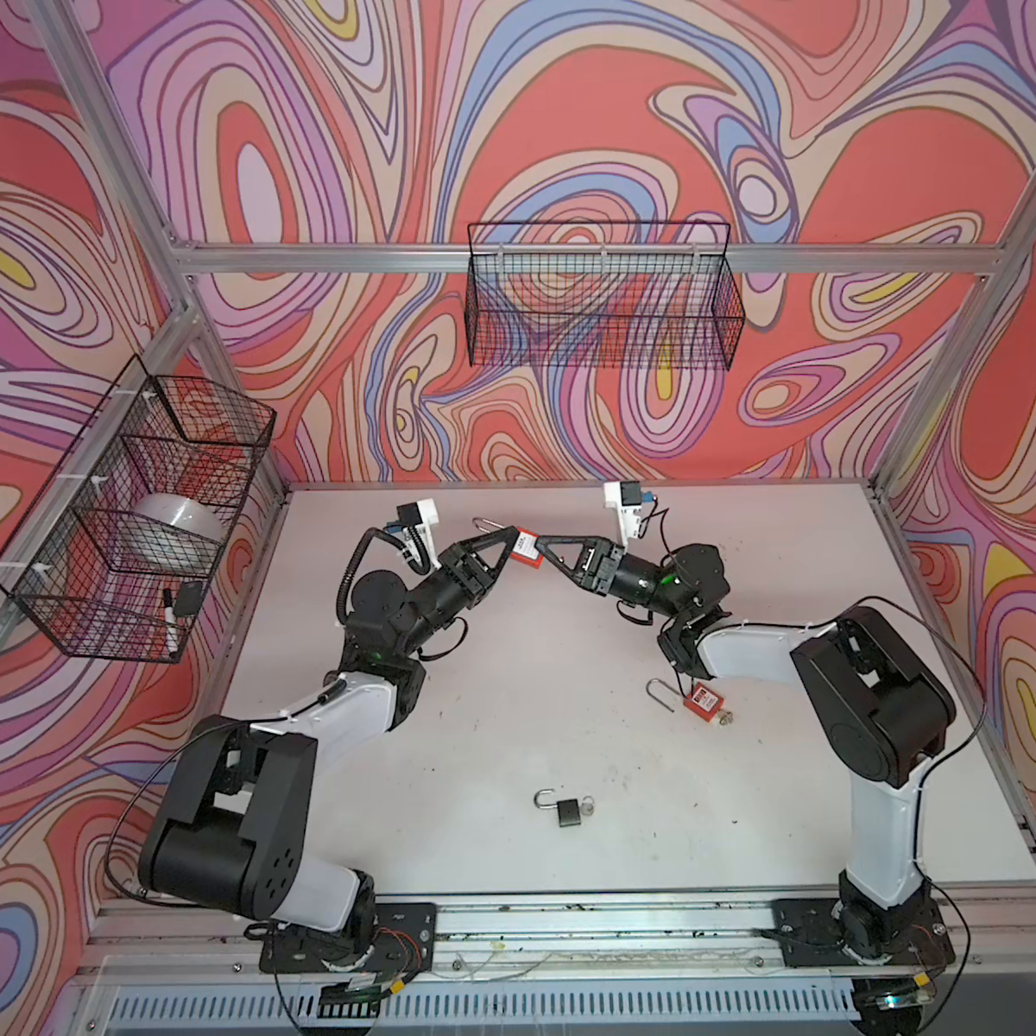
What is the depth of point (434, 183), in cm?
87.6
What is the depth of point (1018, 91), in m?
0.800
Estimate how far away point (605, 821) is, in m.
0.848
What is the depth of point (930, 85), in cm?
79.3
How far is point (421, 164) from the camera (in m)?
0.859
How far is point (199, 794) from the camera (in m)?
0.453
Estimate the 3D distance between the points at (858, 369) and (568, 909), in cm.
97.4
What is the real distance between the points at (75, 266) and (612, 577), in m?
0.732
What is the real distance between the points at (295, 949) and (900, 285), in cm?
124.4
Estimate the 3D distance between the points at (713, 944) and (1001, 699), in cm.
58.1
